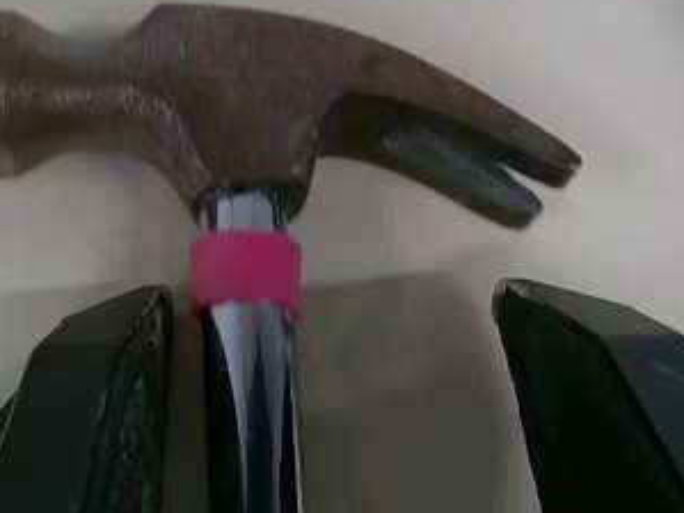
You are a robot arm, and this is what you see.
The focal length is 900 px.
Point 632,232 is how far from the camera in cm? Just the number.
11.6
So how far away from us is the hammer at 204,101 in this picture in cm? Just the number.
9.6
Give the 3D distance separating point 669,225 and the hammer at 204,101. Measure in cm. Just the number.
6.0
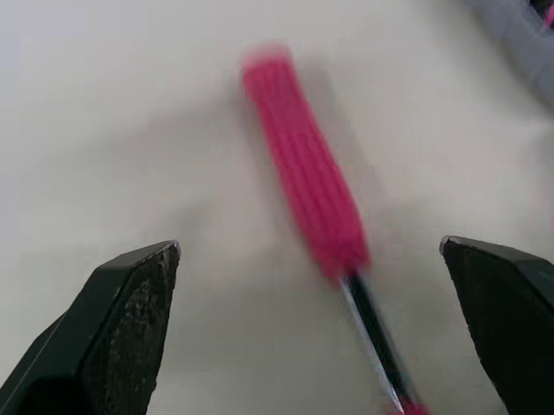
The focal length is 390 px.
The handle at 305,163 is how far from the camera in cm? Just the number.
13.6
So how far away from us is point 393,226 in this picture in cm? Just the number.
13.0
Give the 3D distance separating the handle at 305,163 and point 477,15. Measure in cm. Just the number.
10.7
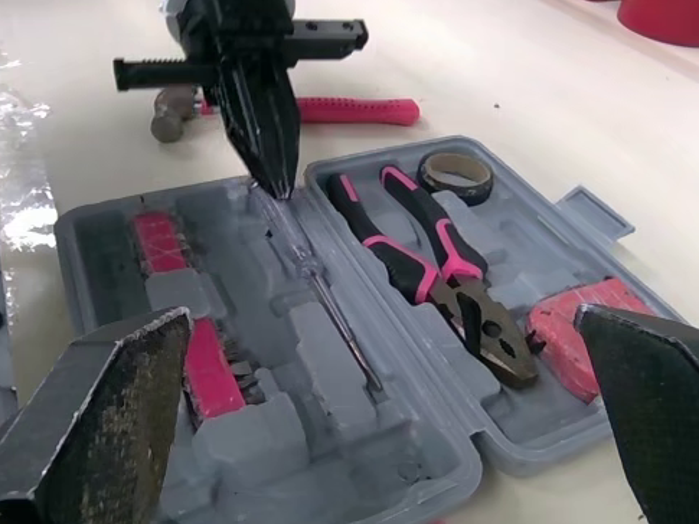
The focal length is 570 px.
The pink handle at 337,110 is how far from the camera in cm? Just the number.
38.6
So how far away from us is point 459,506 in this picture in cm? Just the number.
18.1
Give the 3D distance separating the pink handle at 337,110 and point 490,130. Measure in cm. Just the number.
11.4
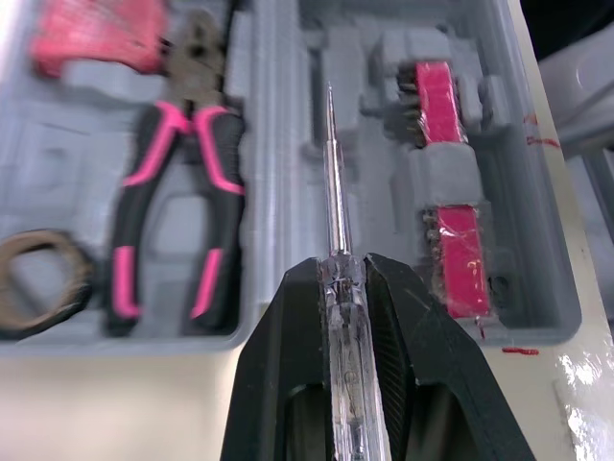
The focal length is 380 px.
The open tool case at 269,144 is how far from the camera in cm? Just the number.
16.2
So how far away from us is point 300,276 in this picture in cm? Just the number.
8.8
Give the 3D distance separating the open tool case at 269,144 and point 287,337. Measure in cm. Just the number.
11.2
